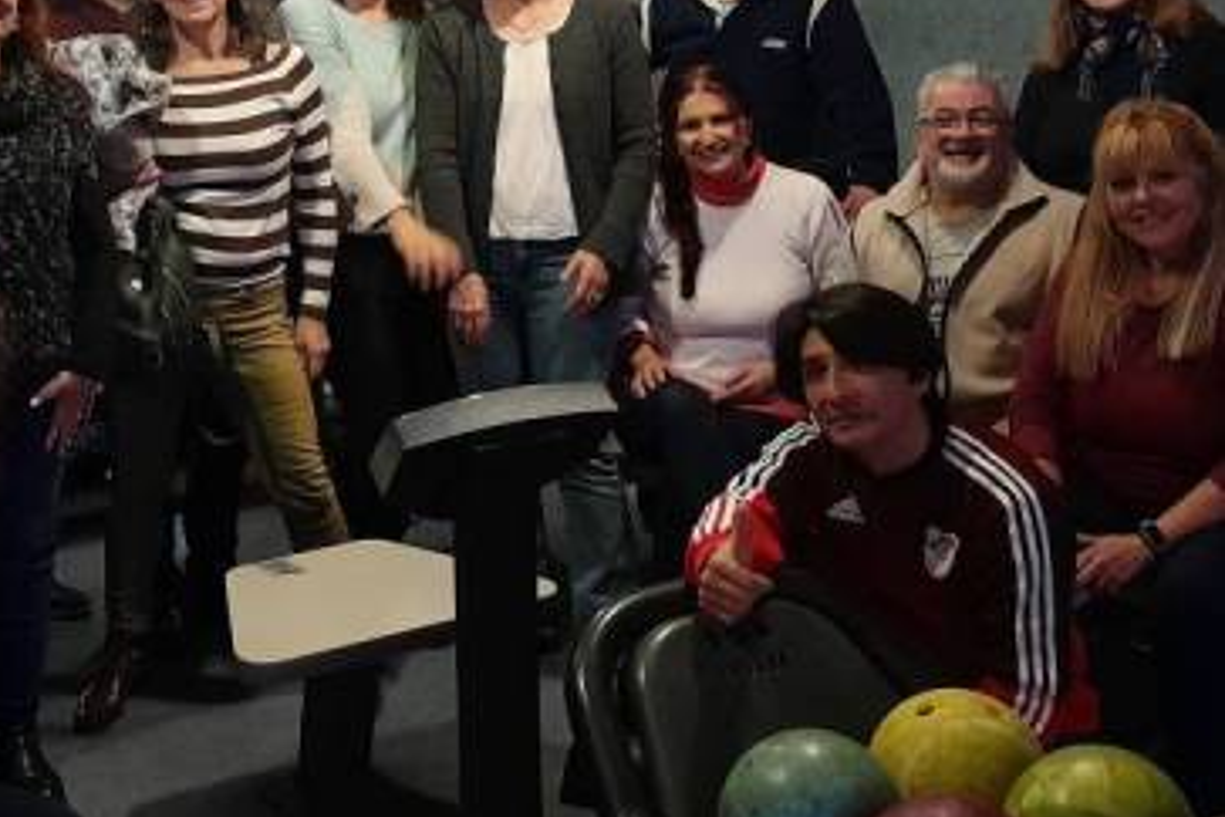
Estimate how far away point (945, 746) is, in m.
1.998
